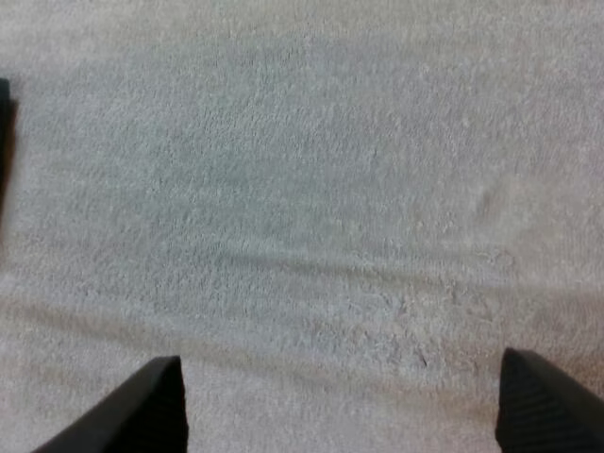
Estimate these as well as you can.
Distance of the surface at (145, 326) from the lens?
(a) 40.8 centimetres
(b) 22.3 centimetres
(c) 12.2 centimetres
(a)
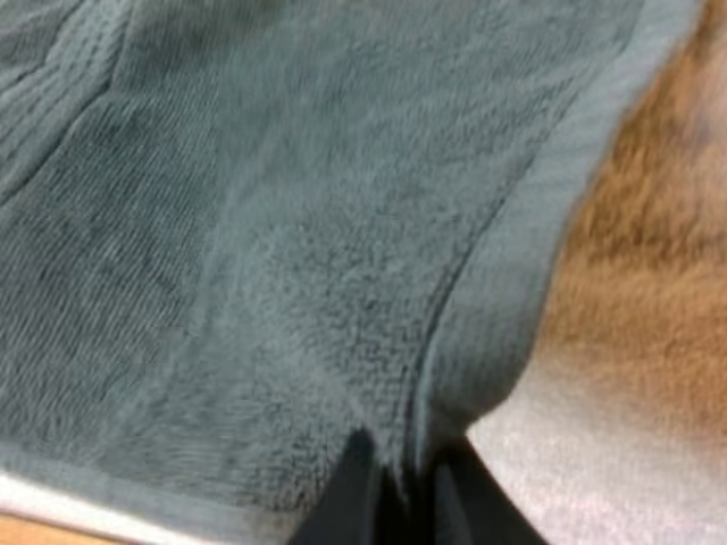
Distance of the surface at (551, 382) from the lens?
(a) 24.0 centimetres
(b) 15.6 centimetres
(a)
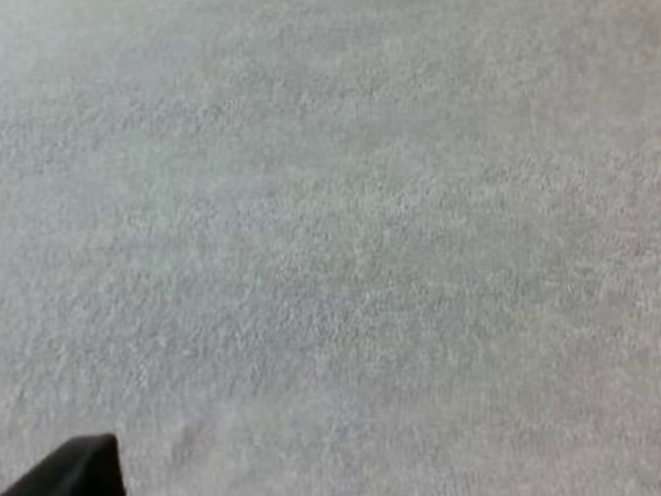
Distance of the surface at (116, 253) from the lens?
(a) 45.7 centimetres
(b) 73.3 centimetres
(a)
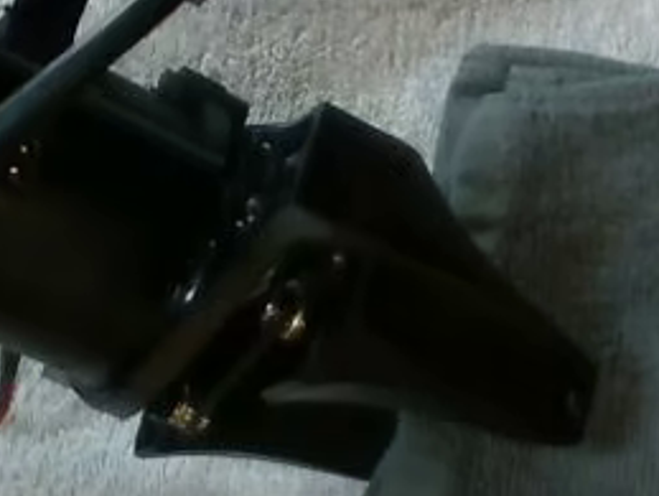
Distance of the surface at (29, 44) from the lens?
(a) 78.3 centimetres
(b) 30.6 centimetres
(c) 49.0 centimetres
(b)
